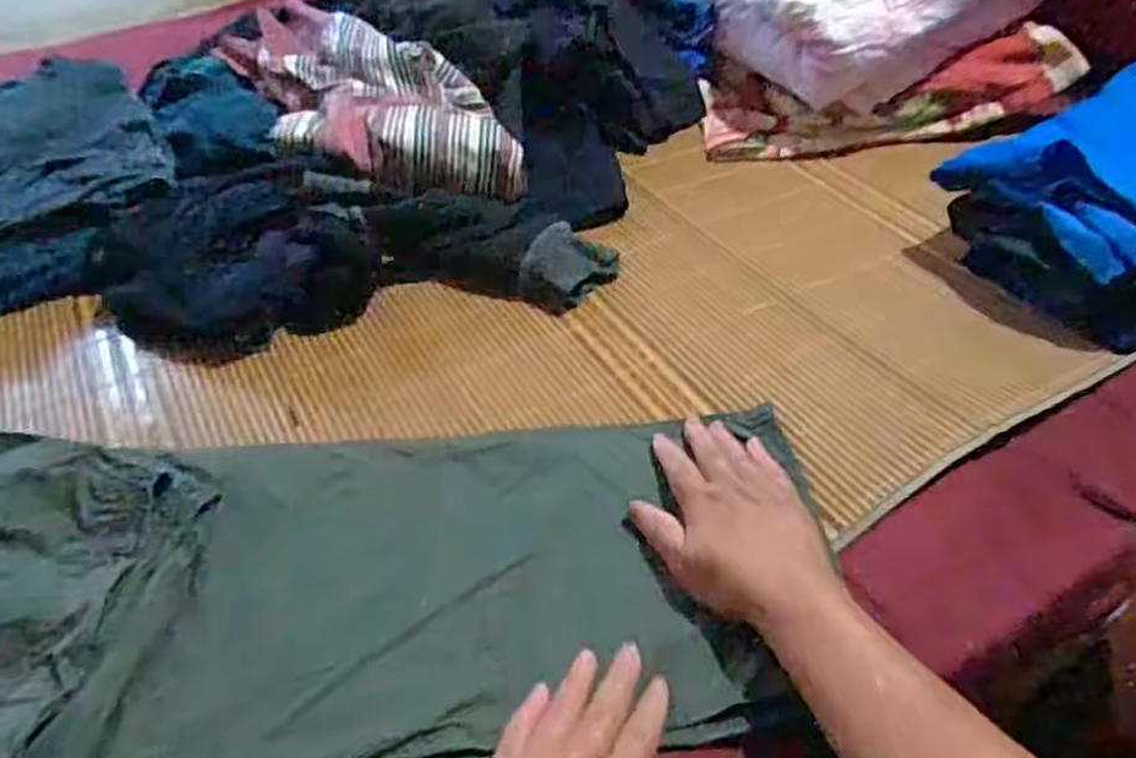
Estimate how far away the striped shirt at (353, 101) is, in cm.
86.7
